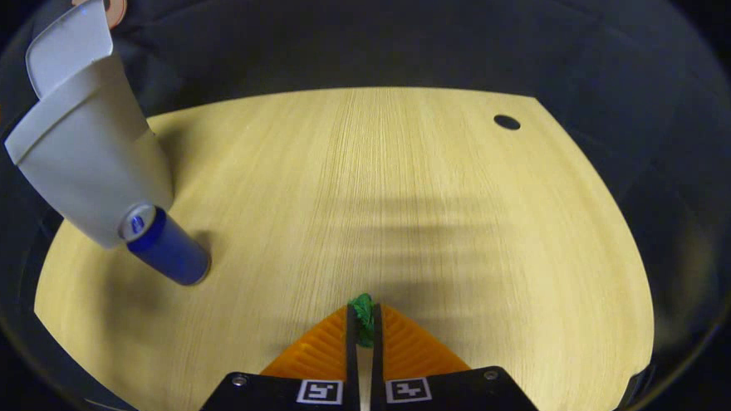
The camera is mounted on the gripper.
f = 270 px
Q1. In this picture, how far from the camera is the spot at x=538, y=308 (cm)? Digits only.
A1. 18.6

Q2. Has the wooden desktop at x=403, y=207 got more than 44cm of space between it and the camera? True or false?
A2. False.

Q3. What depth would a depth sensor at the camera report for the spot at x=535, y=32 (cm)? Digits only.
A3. 29.5

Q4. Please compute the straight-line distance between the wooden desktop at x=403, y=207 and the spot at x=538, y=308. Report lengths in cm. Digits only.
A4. 17.7

